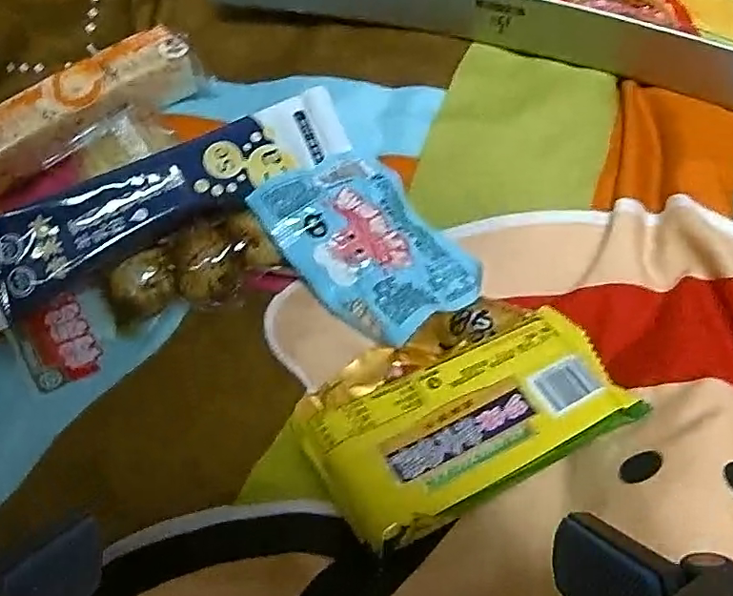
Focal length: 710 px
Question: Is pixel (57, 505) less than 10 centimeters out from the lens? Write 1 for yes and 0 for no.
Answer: 0

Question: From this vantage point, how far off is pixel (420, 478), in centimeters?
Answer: 21.1 centimeters

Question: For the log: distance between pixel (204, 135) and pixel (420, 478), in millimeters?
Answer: 169 millimeters

